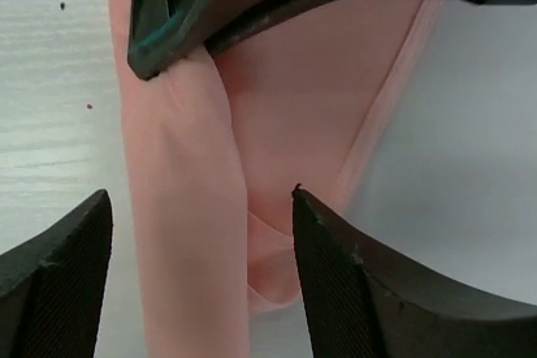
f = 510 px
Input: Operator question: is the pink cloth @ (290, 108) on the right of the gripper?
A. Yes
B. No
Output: A. Yes
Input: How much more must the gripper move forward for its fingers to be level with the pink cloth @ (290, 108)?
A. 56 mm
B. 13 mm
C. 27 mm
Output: A. 56 mm
